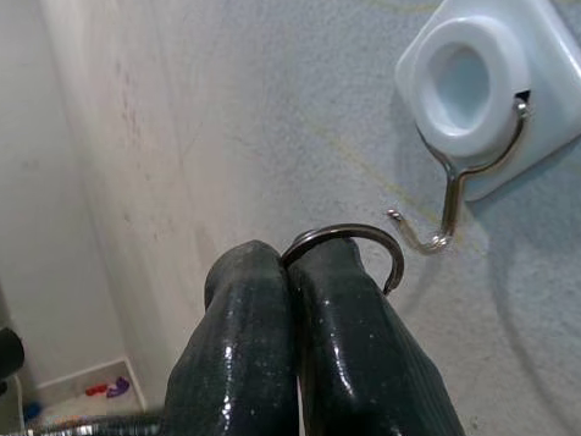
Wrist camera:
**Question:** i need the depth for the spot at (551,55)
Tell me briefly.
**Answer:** Depth: 10.3 cm.

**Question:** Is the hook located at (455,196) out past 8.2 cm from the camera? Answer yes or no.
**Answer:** Yes.

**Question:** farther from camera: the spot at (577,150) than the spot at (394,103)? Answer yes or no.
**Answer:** No.

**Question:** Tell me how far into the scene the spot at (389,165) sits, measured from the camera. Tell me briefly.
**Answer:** Roughly 16.2 cm.

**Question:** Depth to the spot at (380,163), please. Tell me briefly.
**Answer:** Roughly 16.7 cm from the viewpoint.

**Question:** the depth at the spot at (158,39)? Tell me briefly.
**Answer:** Close to 36.9 cm.

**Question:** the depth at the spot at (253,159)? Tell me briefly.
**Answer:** I'd say 26.2 cm.

